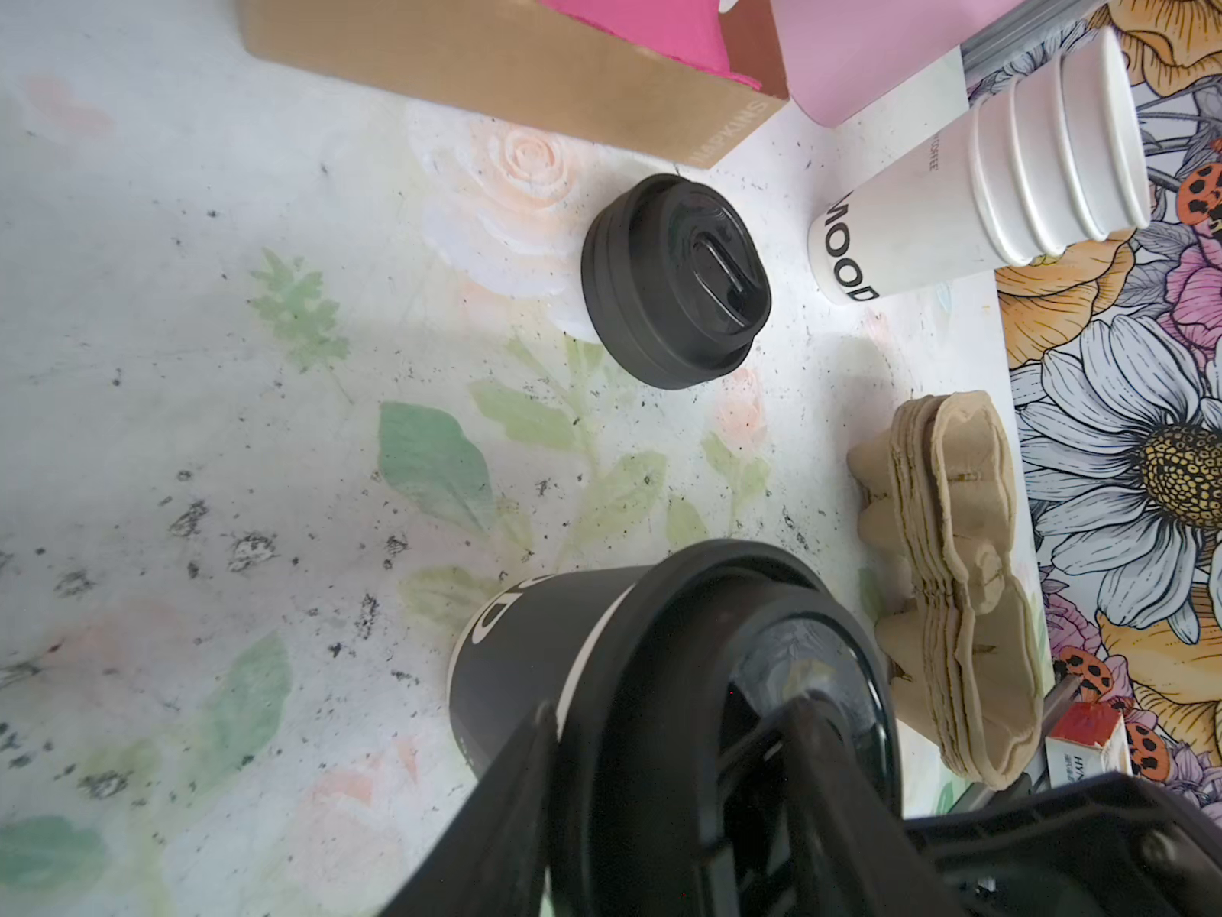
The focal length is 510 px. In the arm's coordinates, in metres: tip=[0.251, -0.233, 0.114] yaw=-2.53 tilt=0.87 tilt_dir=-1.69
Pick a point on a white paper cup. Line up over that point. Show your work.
White paper cup: at (1100, 112)
Going straight down, the gripper lands at: (675, 735)
Error right in the picture ≈ 0.208 m
Error up in the picture ≈ 0.200 m
Picture right, in the arm's axes = (cos(yaw), sin(yaw)) = (cos(-2.53), sin(-2.53)) = (-0.819, -0.574)
Picture up, in the arm's axes = (-sin(yaw), cos(yaw)) = (0.574, -0.819)
Move = error right * picture right + error up * picture up = 0.208 * (-0.819, -0.574) + 0.200 * (0.574, -0.819) = (-0.056, -0.283) m
Target = tip + move = (0.251, -0.233) + (-0.056, -0.283) = (0.195, -0.516) m
Distance to move = sqrt((-0.056)^2 + (-0.283)^2) = 0.288 m
Lined up before moving (within 0.02 m)? 0.288 >= 0.02, so no
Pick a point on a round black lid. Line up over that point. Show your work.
Round black lid: at (677, 294)
Going straight down, the gripper lands at: (675, 735)
Error right in the picture ≈ 0.061 m
Error up in the picture ≈ 0.122 m
Picture right, in the arm's axes = (cos(yaw), sin(yaw)) = (cos(-2.53), sin(-2.53)) = (-0.819, -0.574)
Picture up, in the arm's axes = (-sin(yaw), cos(yaw)) = (0.574, -0.819)
Move = error right * picture right + error up * picture up = 0.061 * (-0.819, -0.574) + 0.122 * (0.574, -0.819) = (0.020, -0.135) m
Target = tip + move = (0.251, -0.233) + (0.020, -0.135) = (0.271, -0.368) m
Distance to move = sqrt(0.020^2 + (-0.135)^2) = 0.136 m
Lined up before moving (within 0.02 m)? 0.136 >= 0.02, so no
